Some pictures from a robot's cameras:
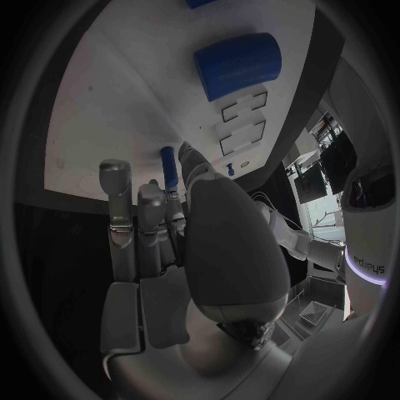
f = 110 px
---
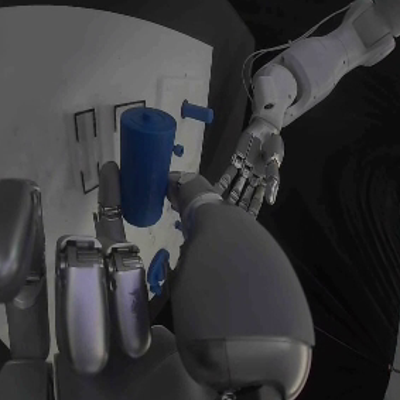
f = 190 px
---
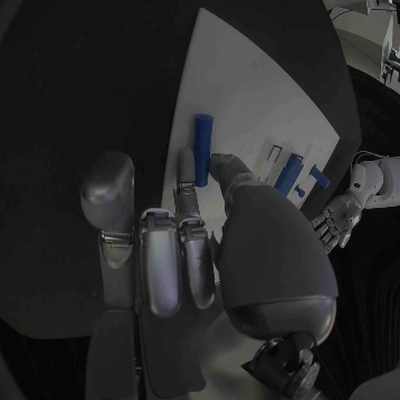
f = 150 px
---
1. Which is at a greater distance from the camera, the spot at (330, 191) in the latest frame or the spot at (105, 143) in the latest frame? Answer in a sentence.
The spot at (330, 191) in the latest frame is more distant.
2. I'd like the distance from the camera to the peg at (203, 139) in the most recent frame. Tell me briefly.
Looks like 11.8 cm.
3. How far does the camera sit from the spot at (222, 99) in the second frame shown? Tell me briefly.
Depth: 41.6 cm.
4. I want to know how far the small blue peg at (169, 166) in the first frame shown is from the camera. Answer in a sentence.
The small blue peg at (169, 166) in the first frame shown sits about 12.5 cm away.
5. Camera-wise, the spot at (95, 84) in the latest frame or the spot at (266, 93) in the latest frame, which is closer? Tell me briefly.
Going with the spot at (95, 84) in the latest frame.
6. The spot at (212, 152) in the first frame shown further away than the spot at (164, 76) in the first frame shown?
yep
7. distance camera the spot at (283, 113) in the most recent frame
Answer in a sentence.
It's roughly 15.1 cm from the lens.
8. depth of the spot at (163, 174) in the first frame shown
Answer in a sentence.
The depth is 18.4 cm.
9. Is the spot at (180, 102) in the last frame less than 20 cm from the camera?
yep
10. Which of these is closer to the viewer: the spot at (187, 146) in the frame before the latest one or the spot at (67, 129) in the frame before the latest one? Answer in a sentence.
The spot at (67, 129) in the frame before the latest one is nearer the lens.
